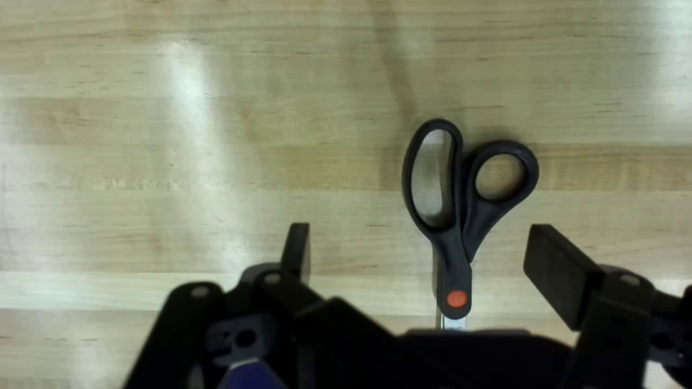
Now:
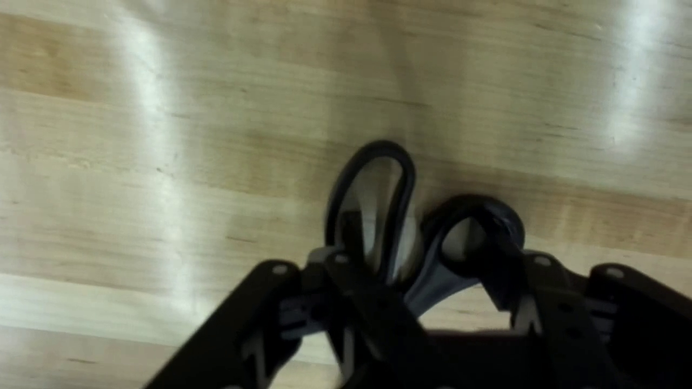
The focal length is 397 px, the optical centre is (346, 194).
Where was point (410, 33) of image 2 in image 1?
[483, 59]
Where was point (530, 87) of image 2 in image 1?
[578, 79]
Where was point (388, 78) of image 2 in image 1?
[471, 92]
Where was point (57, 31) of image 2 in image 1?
[249, 102]
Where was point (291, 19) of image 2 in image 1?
[399, 66]
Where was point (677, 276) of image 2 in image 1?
out of view
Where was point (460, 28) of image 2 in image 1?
[518, 49]
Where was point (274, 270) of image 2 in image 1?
on the gripper
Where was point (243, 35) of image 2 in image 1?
[367, 82]
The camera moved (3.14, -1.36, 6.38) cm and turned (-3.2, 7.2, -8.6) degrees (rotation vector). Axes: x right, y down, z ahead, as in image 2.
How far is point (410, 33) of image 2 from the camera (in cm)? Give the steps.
Same point in image 1: (483, 59)
Lens distortion: small
With the camera's turn undone = (483, 59) rotated by (3.2, -7.2, 8.6) degrees = (451, 58)
Parallax in x = 451 - 410 = 41 px
Pixels from centre = 451 - 346 = 105 px
Depth = (focal length * move right - pixels from centre * move ahead) / parallax = (397 * 3.14 - 105 * 6.38) / 41 = (1246.58 - 669.9) / 41 = 576.68 / 41 = 14.1 cm
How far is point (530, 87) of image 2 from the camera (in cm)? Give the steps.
Same point in image 1: (578, 79)
Lens distortion: small
With the camera's turn undone = (578, 79) rotated by (3.2, -7.2, 8.6) degrees = (533, 94)
Parallax in y = 94 - 87 = 7 px, too small to triangulate
Depth: about 14.9 cm
